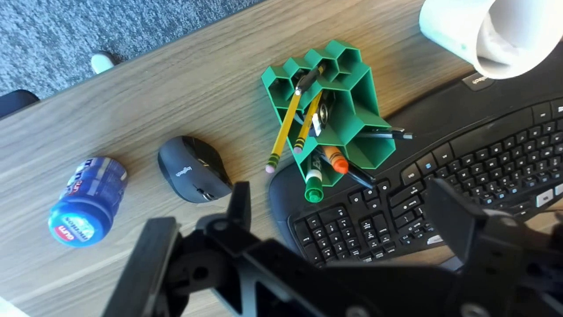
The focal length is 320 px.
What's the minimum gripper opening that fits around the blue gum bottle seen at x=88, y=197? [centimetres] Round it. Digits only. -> 6
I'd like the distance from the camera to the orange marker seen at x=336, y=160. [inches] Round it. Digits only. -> 12
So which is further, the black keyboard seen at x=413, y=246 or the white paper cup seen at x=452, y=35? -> black keyboard
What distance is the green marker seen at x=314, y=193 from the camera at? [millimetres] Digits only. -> 319
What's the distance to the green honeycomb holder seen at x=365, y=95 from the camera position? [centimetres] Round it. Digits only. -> 35
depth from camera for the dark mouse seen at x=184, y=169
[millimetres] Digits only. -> 375
